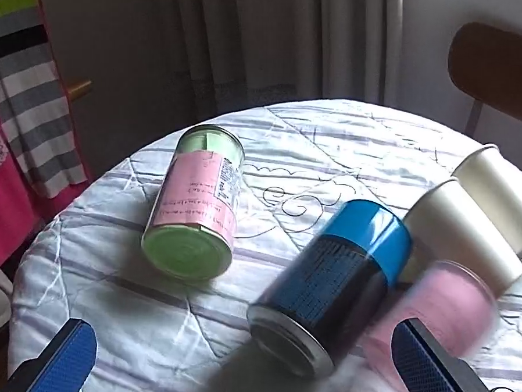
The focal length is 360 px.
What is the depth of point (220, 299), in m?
0.26
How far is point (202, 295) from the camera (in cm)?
26.1
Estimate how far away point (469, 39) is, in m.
0.57
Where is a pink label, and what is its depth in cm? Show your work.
Position in the image: (202, 180)
Endpoints: (163, 183), (235, 202)
Size in pixels = sqrt((235 - 163)^2 + (202 - 183)^2) = 74 px
Actual size: about 5.6 cm
Distance = focal length * actual size / size in pixels = 360 * 5.6 / 74 = 27.2 cm
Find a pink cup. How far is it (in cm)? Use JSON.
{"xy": [451, 301], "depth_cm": 16.8}
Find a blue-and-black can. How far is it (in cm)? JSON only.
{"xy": [308, 319], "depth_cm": 17.6}
